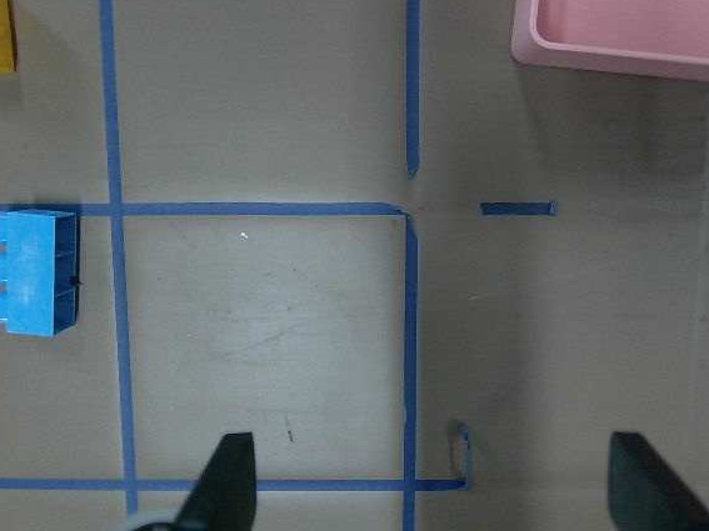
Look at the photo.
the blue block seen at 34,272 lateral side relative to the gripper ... left
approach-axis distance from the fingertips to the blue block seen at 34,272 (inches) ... 11.2
